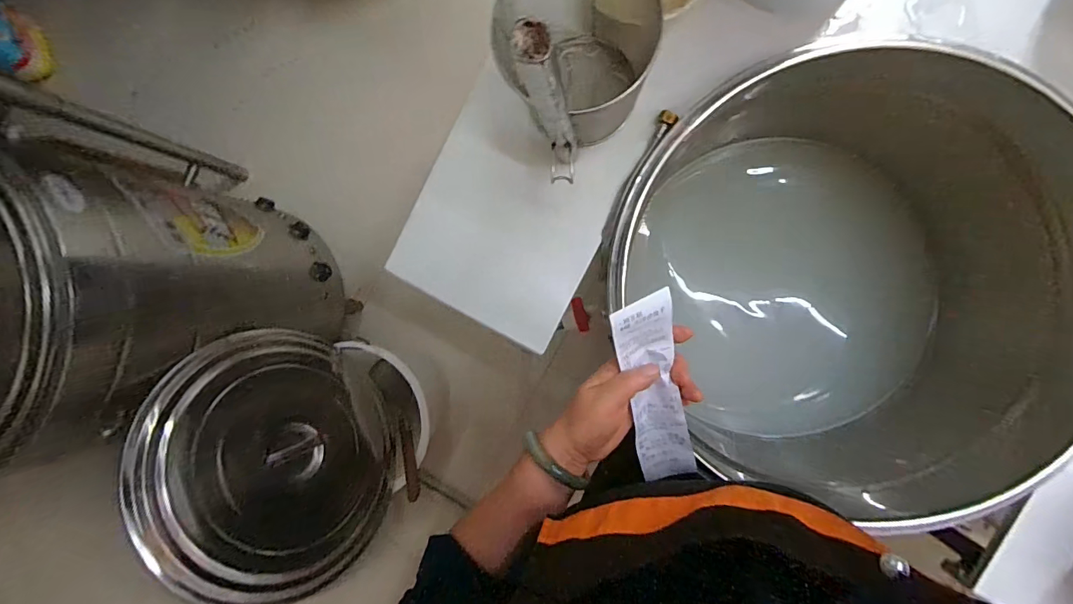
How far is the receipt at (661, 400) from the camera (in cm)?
41.7
